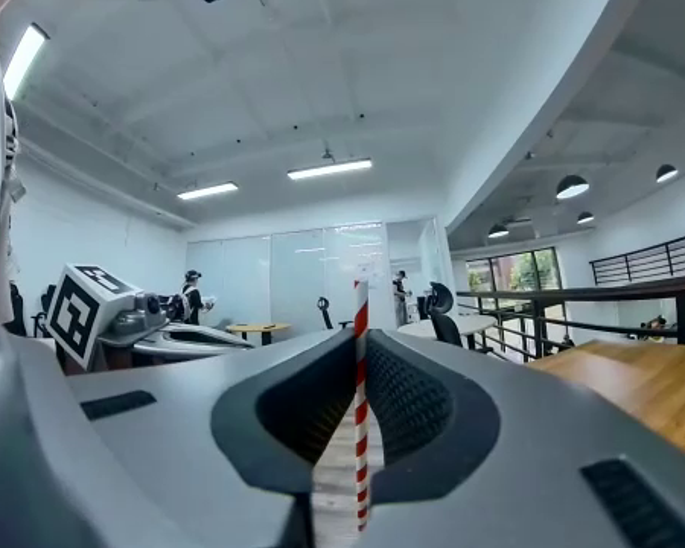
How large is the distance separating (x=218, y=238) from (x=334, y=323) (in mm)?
3199

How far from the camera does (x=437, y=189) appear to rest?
3.87 meters

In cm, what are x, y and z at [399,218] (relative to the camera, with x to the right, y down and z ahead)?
(104.2, -100.1, 403.5)

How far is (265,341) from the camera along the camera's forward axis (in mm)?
3618

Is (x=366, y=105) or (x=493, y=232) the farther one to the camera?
(x=493, y=232)

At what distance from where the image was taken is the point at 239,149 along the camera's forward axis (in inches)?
144.72

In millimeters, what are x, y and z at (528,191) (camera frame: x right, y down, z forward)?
(5477, -2219, 5187)

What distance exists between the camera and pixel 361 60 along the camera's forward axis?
201.6 cm

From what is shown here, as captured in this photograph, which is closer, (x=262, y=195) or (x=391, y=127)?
(x=391, y=127)

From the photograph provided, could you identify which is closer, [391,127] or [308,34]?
[308,34]

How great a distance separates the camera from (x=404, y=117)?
3.00m

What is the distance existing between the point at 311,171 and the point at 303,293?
226.7cm

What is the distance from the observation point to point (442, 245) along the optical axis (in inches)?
150.74

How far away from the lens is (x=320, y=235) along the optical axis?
4395mm

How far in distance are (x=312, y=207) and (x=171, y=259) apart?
372.6 centimetres

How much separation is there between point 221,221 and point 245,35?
3.97m

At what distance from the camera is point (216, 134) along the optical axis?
3.32 m

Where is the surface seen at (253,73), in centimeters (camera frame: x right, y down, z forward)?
(-122.6, -245.4, 217.3)

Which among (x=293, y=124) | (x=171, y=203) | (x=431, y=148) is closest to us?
(x=293, y=124)

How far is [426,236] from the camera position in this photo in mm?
4224

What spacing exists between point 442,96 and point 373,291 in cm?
338.8

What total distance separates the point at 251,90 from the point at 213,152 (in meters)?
1.84

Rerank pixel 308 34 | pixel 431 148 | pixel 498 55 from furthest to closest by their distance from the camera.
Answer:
pixel 431 148 → pixel 308 34 → pixel 498 55
